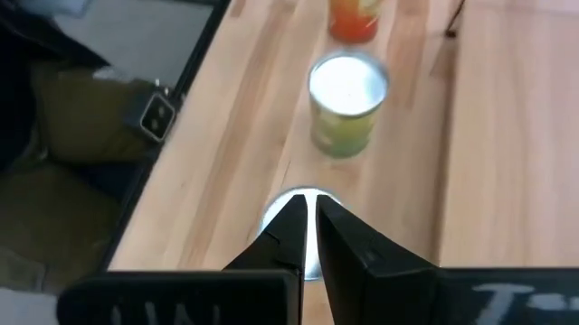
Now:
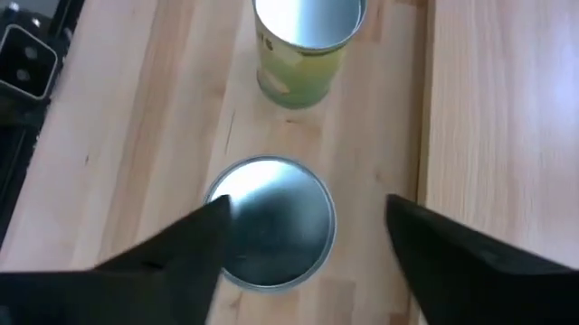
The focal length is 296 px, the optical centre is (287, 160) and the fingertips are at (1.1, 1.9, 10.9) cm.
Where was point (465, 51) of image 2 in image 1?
[483, 119]
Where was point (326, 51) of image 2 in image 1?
[357, 117]
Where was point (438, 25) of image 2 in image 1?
[459, 97]
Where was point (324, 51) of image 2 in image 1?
[356, 117]
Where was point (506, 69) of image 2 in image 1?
[522, 136]
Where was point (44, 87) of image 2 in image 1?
[164, 132]
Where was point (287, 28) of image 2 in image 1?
[331, 101]
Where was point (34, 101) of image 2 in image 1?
[157, 142]
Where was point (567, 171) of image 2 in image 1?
out of view
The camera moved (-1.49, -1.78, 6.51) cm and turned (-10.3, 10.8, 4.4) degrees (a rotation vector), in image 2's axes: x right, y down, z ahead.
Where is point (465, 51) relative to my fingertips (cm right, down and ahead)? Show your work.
Match in image 1: (483, 119)
Lens distortion: small
Corrected for the turn = (483, 119) rotated by (10.3, -10.8, -4.4) degrees = (412, 57)
Disparity in x = 412 - 465 = -53 px
Pixels from centre = 412 - 287 = 125 px
Depth = (focal length × move right - pixels from centre × move ahead) / disparity = (296 × (-1.49) - 125 × 6.51) / (-53) = (-441.04 - 813.75) / (-53) = -1254.79 / (-53) = 23.7 cm
Right of the camera ≈ 14.4 cm
Down from the camera ≈ -9.0 cm
Offset = (right, down, depth) - fingertips = (14.4, -9.0, 23.7) - (1.1, 1.9, 10.9) = (13.3, -10.9, 12.8) cm
Would the fingertips close on that exact spot? no
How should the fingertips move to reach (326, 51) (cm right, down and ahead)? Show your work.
Match in image 1: (357, 117)
Lens distortion: small
Corrected for the turn = (357, 117) rotated by (10.3, -10.8, -4.4) degrees = (296, 59)
Disparity in x = 296 - 326 = -30 px
Pixels from centre = 296 - 287 = 9 px
Depth = (focal length × move right - pixels from centre × move ahead) / disparity = (296 × (-1.49) - 9 × 6.51) / (-30) = (-441.04 - 58.59) / (-30) = -499.63 / (-30) = 16.7 cm
Right of the camera = (x - centre x) × depth / focal length = (326 - 287) × 16.7 / 296 = 2.2 cm
Down from the camera = (y - centre y) × depth / focal length = (51 - 160) × 16.7 / 296 = -6.1 cm
Offset = (right, down, depth) - fingertips = (2.2, -6.1, 16.7) - (1.1, 1.9, 10.9) = (1.1, -8.0, 5.8) cm
Would the fingertips close on that exact spot? no
